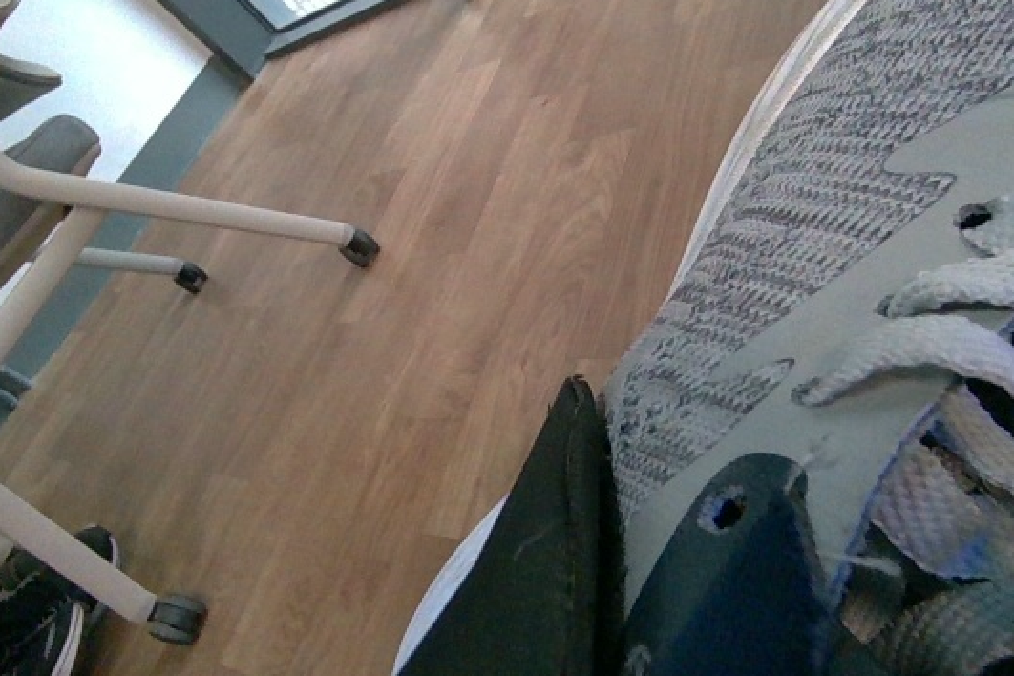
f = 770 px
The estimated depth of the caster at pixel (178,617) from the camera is 82.3cm.
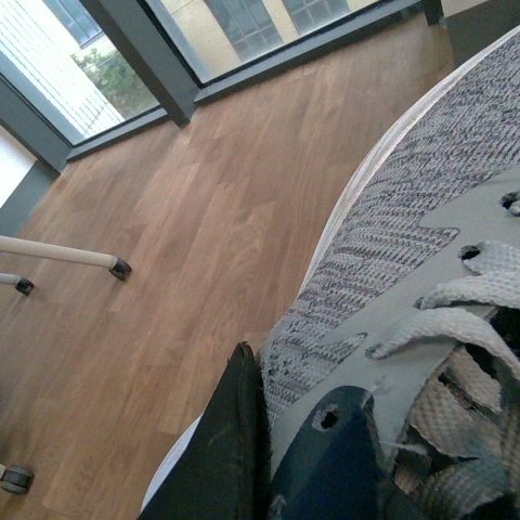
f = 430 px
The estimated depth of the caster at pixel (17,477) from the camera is 82.9cm.
